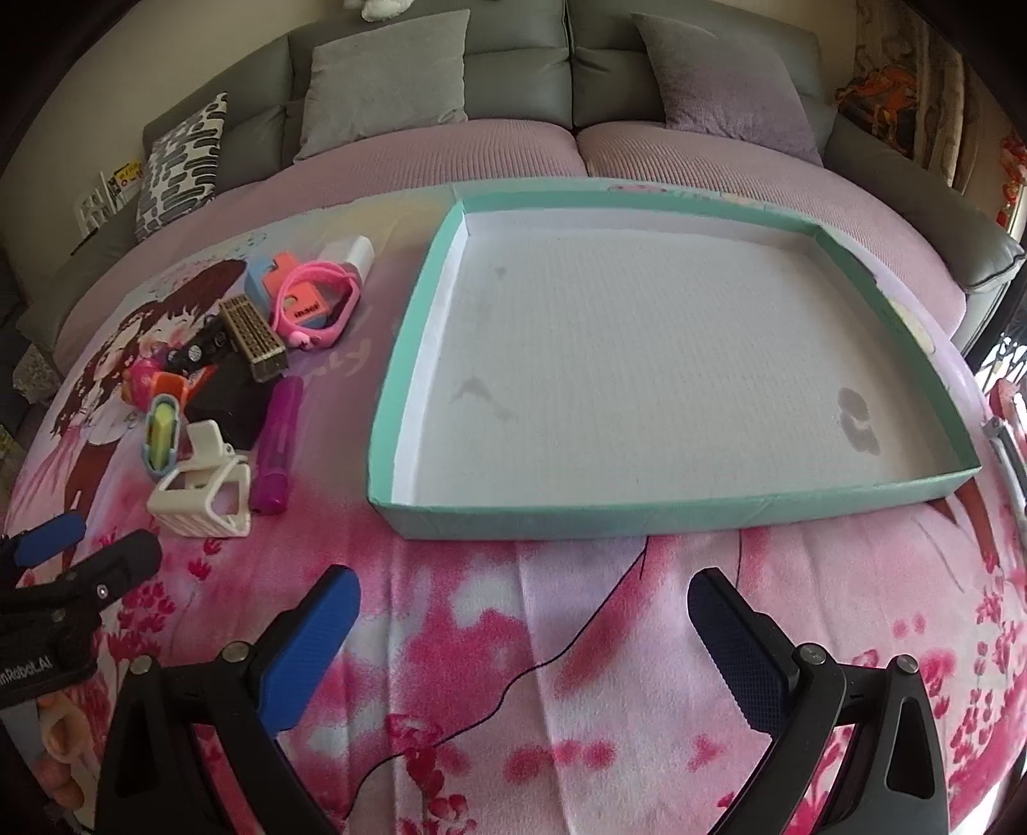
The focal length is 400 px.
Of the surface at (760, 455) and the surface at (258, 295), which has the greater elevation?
The surface at (258, 295).
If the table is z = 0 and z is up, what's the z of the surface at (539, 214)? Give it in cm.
1.9 cm.
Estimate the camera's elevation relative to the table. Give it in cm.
13.1 cm.
